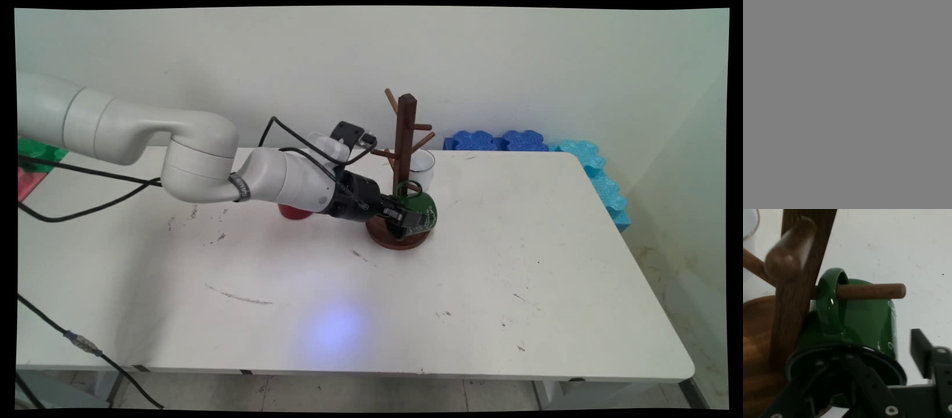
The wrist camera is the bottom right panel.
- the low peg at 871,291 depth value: 16 cm
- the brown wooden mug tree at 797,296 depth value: 16 cm
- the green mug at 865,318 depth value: 18 cm
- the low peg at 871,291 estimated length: 4 cm
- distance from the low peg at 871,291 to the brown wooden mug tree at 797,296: 4 cm
